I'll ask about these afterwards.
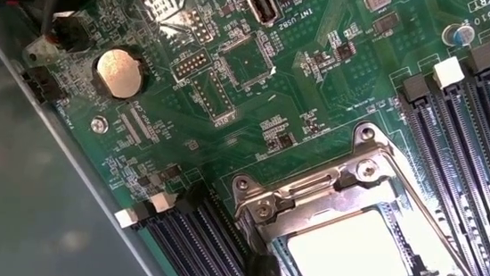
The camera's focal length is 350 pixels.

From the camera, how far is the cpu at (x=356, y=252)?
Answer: 5.9 in
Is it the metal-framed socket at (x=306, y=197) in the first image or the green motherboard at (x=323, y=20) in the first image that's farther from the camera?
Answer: the metal-framed socket
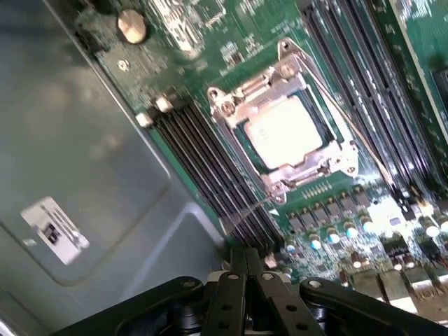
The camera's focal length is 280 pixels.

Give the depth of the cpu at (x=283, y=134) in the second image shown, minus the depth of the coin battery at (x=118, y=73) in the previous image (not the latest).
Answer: 1.7 in
